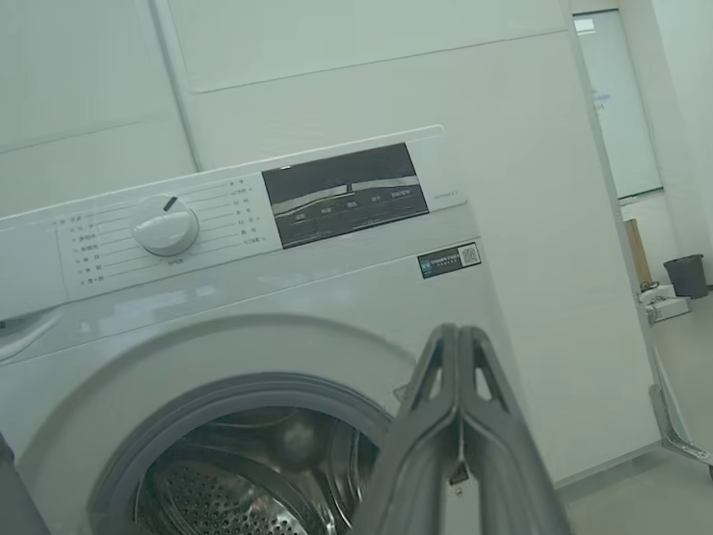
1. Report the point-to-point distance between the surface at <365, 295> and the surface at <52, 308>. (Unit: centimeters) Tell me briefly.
Around 27.9 cm.
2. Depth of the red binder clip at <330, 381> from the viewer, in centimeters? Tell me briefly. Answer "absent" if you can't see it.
absent
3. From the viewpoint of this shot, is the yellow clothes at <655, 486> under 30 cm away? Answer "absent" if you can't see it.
absent
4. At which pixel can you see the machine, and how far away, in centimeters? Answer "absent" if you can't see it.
<168, 303>, 47.6 cm
